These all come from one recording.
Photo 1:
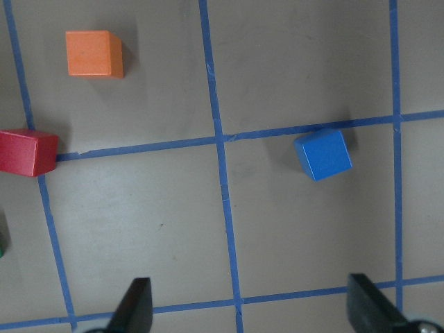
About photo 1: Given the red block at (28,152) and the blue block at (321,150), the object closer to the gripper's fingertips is the blue block.
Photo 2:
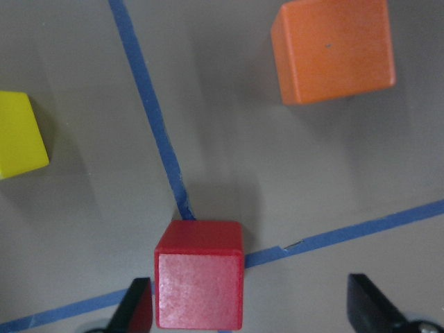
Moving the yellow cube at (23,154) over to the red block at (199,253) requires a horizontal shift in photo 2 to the right.
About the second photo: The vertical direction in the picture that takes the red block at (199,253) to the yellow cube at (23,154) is up.
